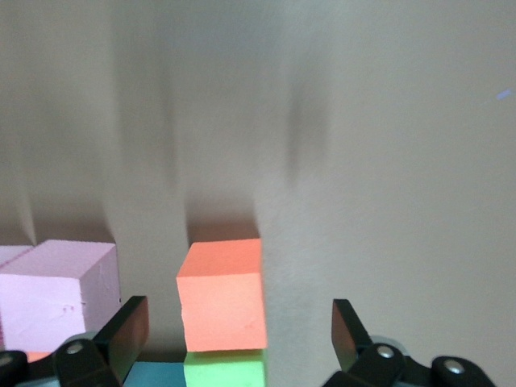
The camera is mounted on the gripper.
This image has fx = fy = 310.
1. Compute the lateral displacement of the pink block at column 60, row 289 from the center of the fingertips. Use cm. No need to be exact. Digits only. Use signs: + is right.
-13
2. Is the green block at column 224, row 368 leftwards compared to the claw?
yes
3. Quick one: gripper-relative move to the orange block at column 219, row 277, all three components in cm? No need to be exact. Digits only. Count right and down and forward as positive.
-2, 0, 5
4. how far is the green block at column 224, row 368 off the gripper line vertically in the hand cam
Use cm. No need to be exact. Digits only. Use signs: + is down.
6
5. How far is the green block at column 224, row 368 beyond where the jaws currently end, along the gripper axis in cm? No need to be exact. Digits only.
5
